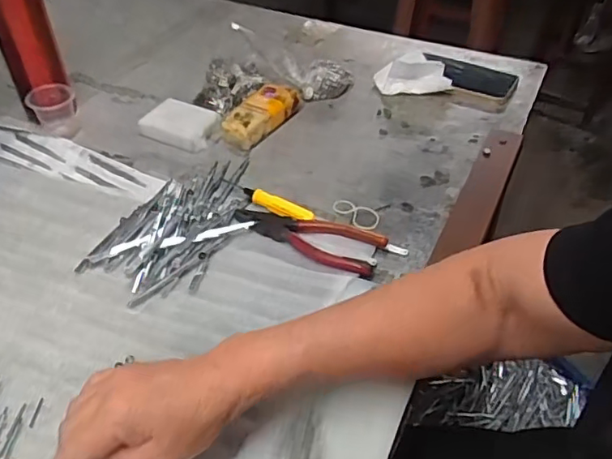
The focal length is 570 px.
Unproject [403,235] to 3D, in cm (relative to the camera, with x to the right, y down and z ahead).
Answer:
(9.3, 0.6, 53.8)

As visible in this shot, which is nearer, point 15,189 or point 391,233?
point 391,233

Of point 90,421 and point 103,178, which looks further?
point 103,178

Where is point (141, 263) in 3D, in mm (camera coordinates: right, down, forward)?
(-147, 30, 511)

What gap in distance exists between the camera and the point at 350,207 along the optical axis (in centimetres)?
56.6

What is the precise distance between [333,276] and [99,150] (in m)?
0.33

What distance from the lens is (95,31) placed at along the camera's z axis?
0.80 metres

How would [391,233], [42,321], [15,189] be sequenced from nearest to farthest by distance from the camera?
1. [42,321]
2. [391,233]
3. [15,189]

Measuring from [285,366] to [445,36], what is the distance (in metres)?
1.80

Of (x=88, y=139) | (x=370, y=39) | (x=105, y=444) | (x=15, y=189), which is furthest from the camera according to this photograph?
(x=370, y=39)

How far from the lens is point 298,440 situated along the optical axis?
0.39 m

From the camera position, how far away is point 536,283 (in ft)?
1.11

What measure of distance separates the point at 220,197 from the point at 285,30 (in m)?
0.39

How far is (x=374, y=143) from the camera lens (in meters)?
0.65

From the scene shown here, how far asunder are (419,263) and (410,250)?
0.059 feet

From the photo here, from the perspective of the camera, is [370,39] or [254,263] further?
[370,39]

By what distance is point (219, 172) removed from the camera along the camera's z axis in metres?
0.61

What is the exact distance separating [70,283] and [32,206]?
12.1 centimetres

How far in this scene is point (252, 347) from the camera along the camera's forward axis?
365mm

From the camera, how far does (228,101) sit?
701 mm

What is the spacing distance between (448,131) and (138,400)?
473 millimetres

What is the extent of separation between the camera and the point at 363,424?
1.272 ft

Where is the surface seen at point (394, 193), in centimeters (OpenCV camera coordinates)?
(9.2, -3.7, 58.5)
